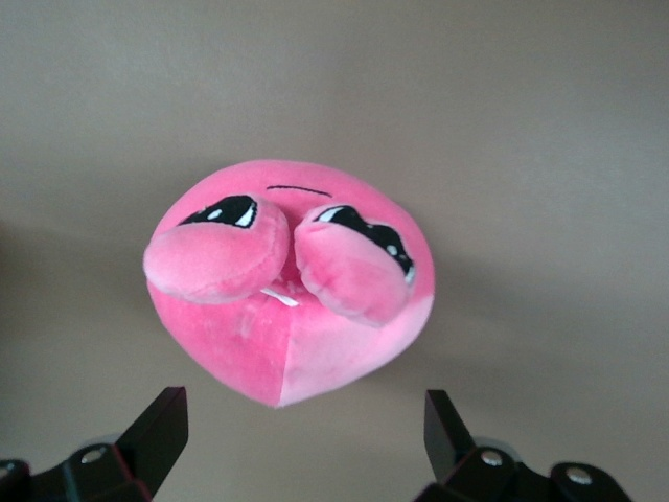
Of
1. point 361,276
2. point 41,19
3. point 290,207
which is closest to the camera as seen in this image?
point 361,276

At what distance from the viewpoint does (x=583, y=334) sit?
0.342 m

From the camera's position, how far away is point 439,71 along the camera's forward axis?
0.993 feet

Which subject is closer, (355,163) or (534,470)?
(355,163)

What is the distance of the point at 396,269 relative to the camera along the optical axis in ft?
0.539

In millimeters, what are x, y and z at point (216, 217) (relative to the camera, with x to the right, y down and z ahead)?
(-49, -15, 165)

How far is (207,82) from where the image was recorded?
1.005ft

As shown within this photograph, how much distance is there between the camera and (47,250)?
0.334 m

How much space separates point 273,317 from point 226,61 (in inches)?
8.25

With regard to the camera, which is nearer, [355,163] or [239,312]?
[239,312]

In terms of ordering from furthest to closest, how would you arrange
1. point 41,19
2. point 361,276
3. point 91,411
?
point 91,411, point 41,19, point 361,276

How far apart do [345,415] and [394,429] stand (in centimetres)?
4.6

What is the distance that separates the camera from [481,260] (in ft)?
1.086

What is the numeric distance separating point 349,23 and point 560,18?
0.155 meters

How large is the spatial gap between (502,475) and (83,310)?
0.357 m

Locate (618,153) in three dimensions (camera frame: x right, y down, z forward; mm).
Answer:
(219, -78, 313)

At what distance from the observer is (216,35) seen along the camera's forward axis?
0.300 meters

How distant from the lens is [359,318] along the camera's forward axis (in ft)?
0.521

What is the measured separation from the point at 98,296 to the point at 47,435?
0.487 feet

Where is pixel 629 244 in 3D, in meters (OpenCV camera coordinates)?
(0.239, -0.007, 0.327)

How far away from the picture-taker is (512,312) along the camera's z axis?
33.9 centimetres

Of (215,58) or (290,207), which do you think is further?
(215,58)

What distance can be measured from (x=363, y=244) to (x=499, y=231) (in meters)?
0.203
